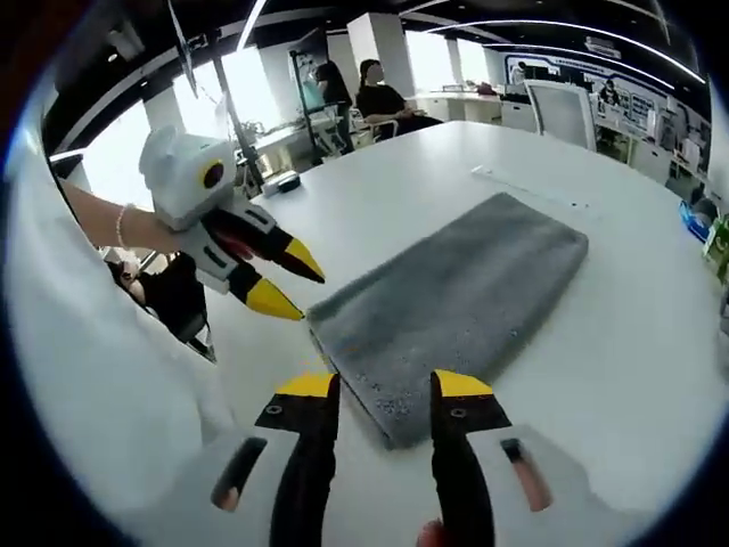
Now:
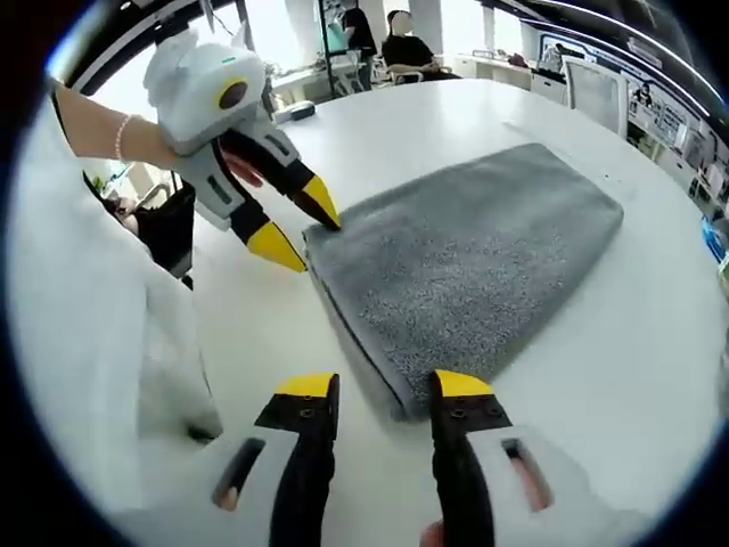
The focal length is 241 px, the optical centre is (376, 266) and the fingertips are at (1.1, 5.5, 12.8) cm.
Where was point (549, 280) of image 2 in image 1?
[511, 328]
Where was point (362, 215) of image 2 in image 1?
[352, 297]
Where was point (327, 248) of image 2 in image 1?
[325, 327]
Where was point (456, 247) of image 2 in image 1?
[427, 316]
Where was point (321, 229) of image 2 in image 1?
[319, 312]
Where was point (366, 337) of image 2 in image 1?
[362, 393]
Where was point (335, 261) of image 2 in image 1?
[333, 336]
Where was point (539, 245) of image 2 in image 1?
[503, 300]
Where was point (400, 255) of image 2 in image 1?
[383, 327]
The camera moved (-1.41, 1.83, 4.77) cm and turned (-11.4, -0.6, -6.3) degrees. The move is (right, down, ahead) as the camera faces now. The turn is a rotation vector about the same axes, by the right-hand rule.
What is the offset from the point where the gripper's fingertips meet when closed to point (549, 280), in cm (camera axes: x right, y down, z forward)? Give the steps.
Match in image 1: (511, 328)
Lens distortion: too large to triangulate
Depth ~ 14.3 cm
Right of the camera ~ 12.6 cm
Down from the camera ~ 1.1 cm
Offset = (right, down, depth) - fingertips = (12.6, 1.1, 14.3) - (1.1, 5.5, 12.8) = (11.5, -4.4, 1.5) cm
Would closing now pinch that exact spot? no
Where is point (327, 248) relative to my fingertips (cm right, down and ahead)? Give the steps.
Match in image 1: (325, 327)
Lens distortion: too large to triangulate
Depth ~ 18.7 cm
Right of the camera = (x - centre x) * depth / focal length = (327 - 376) * 18.7 / 241 = -3.8 cm
Down from the camera = (y - centre y) * depth / focal length = (248 - 266) * 18.7 / 241 = -1.4 cm
Offset = (right, down, depth) - fingertips = (-3.8, -1.4, 18.7) - (1.1, 5.5, 12.8) = (-4.9, -6.9, 5.9) cm
Would closing now pinch that exact spot? no
